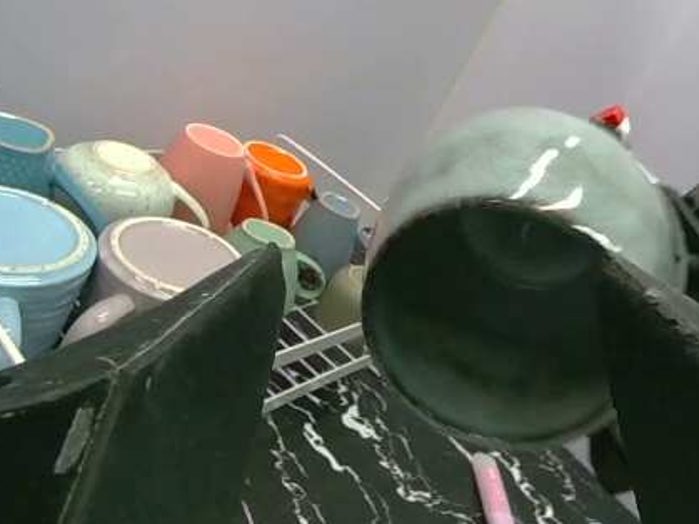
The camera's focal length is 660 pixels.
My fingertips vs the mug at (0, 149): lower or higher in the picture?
lower

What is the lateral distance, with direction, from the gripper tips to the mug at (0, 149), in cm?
28.2 centimeters to the left

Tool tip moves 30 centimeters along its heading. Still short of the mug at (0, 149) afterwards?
nope

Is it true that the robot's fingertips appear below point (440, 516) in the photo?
nope

